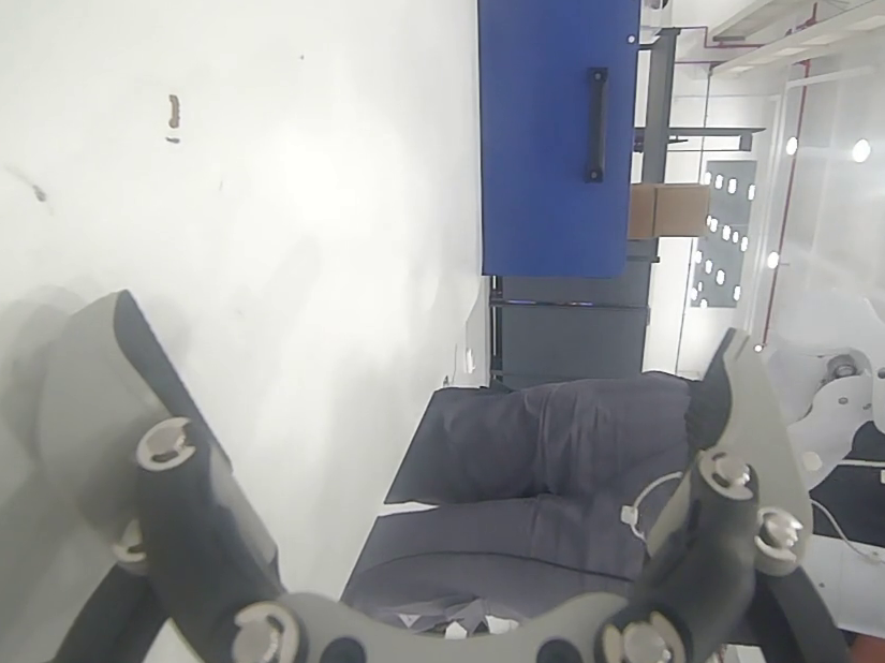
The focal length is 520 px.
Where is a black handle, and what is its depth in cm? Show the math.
Location: (599, 74)
Endpoints: (594, 181), (599, 67)
Span in pixels = sqrt((599 - 594)^2 + (181 - 67)^2) = 114 px
True span ≈ 13.6 cm
Distance = focal length * true span / span in pixels = 520 * 13.6 / 114 = 62.0 cm
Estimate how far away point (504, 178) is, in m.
0.650
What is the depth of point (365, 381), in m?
0.262
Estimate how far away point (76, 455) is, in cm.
8.0
